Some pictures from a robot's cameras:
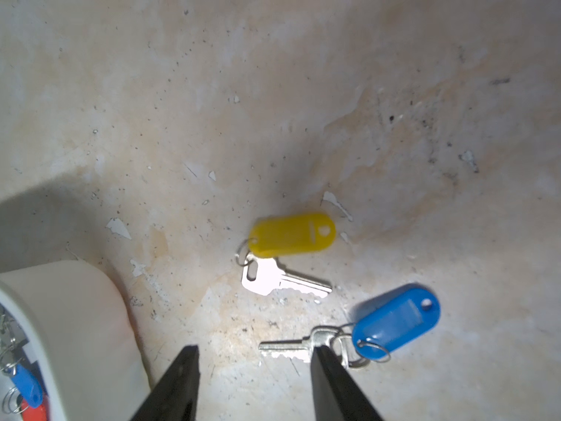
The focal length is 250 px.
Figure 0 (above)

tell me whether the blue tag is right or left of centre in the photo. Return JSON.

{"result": "right"}

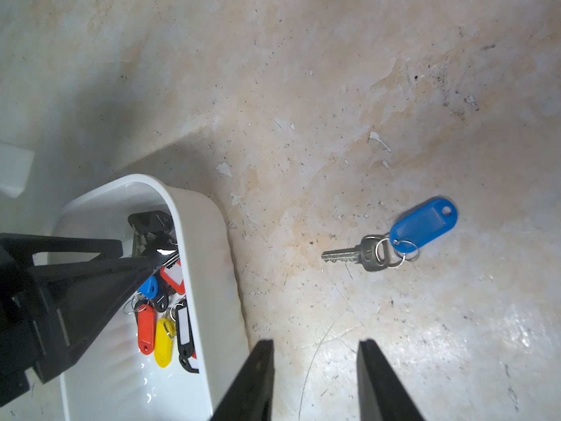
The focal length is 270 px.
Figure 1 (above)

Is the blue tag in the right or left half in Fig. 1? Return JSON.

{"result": "right"}

